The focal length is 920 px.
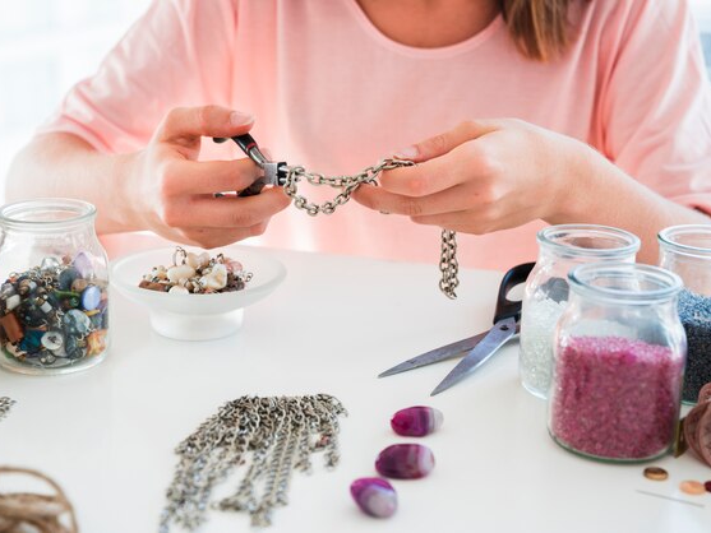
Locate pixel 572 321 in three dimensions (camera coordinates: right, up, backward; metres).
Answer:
(0.17, -0.04, -0.73)

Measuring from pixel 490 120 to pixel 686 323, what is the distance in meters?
0.30

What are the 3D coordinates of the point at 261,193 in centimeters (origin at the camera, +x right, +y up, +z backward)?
(-10, 8, -97)

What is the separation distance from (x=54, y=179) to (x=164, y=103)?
0.25 meters

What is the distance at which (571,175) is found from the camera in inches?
40.3

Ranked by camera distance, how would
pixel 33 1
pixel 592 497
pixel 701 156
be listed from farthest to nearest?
1. pixel 33 1
2. pixel 701 156
3. pixel 592 497

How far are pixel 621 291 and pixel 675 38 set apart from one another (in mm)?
747

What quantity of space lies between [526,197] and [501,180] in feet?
0.25

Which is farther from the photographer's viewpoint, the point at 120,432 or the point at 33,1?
the point at 33,1

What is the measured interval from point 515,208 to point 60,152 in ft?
2.11

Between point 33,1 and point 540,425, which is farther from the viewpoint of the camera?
point 33,1

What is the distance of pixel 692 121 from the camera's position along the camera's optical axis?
4.20 ft

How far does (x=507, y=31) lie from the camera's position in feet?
4.45

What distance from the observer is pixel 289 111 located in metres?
1.42

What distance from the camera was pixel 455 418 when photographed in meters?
0.79

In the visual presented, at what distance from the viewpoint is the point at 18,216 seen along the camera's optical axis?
0.92 m

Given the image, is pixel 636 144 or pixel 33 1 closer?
pixel 636 144

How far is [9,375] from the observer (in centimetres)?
86

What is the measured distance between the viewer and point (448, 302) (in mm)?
1062

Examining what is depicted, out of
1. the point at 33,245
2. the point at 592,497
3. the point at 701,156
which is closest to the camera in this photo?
the point at 592,497

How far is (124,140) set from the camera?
1384 mm

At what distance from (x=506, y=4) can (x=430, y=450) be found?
819 mm

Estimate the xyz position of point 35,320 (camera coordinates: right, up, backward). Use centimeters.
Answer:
(-29, -5, -84)
